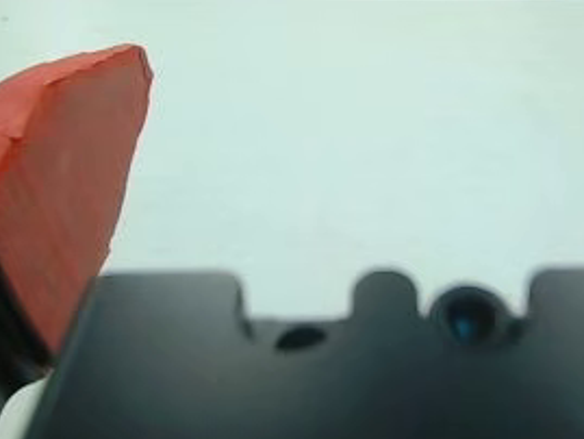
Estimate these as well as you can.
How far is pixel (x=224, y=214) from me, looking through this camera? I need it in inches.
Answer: roughly 11.1 inches
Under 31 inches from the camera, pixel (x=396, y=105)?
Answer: yes
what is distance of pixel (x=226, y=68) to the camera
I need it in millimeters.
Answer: roughly 455 millimeters
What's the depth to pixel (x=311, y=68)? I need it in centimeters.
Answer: roughly 45.7 centimeters
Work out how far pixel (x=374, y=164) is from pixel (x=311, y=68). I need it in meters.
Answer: roughly 0.158 meters
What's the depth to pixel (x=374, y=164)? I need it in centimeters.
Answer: roughly 32.3 centimeters
